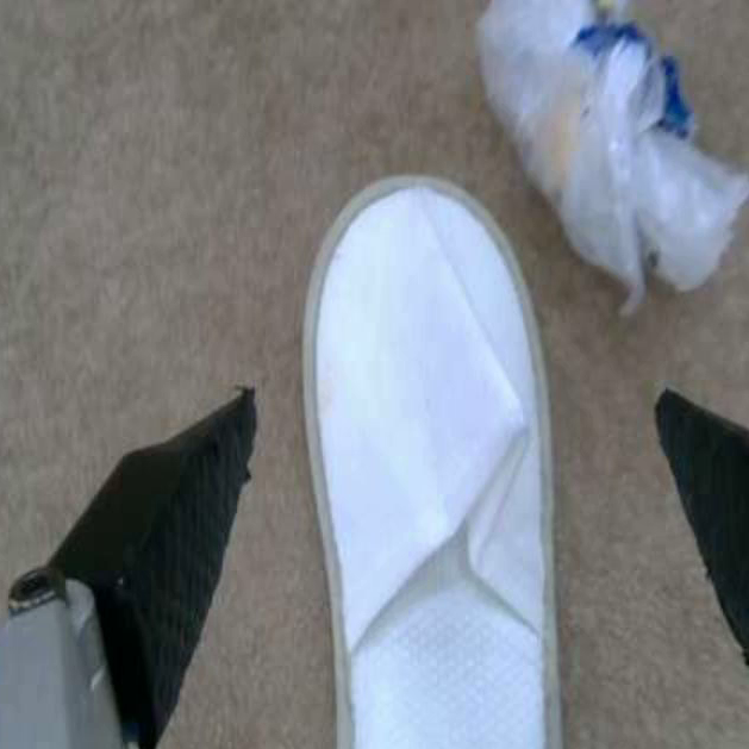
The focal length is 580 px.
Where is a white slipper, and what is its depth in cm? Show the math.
Pixel: (426, 387)
Opposite edges: (317, 498), (550, 485)
Size in pixels = sqrt((550 - 317)^2 + (498 - 485)^2) = 233 px
Physical size: about 10.9 cm
Depth = focal length * physical size / size in pixels = 580 * 10.9 / 233 = 27.1 cm
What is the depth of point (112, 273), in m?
0.29
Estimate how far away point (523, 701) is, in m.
0.24
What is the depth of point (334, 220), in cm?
30.1
